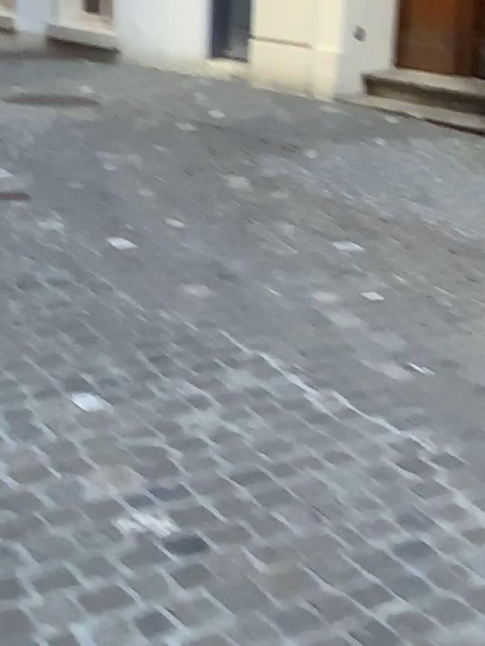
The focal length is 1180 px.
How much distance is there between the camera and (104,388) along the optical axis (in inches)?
128

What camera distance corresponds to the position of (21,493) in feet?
8.74

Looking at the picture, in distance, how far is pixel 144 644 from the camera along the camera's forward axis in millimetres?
2186

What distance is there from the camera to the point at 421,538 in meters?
2.70

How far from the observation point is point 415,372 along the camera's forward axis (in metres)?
3.69

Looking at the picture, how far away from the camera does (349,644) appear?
229cm

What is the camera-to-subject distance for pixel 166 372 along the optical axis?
3436mm

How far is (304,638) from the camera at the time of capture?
7.51 feet

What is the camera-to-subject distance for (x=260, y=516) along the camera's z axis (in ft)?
8.80
